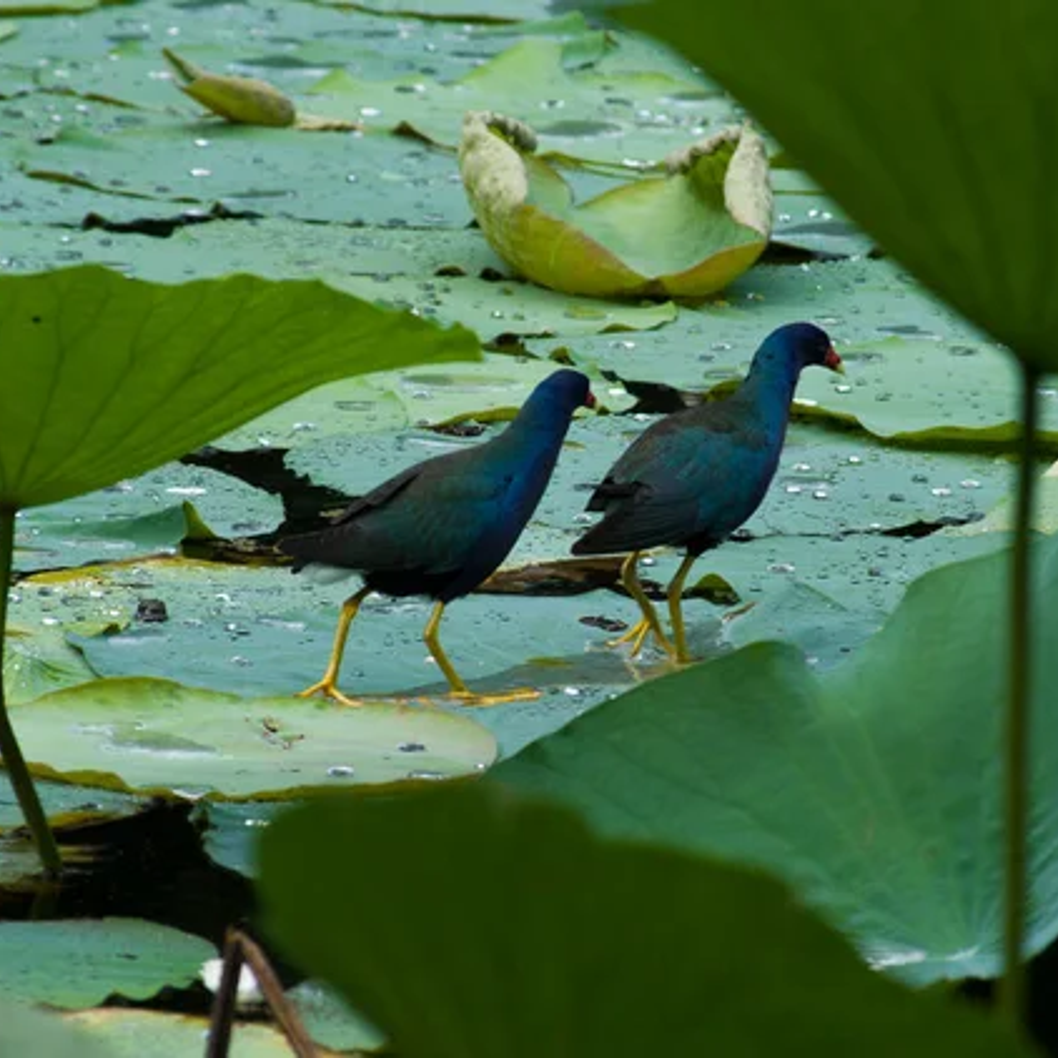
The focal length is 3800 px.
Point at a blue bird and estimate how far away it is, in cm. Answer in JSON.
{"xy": [445, 525], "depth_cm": 271.6}
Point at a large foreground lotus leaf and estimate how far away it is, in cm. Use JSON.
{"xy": [231, 743], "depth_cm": 242.7}
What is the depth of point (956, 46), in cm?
151.8
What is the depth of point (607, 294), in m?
3.908
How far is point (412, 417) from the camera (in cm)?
340.6
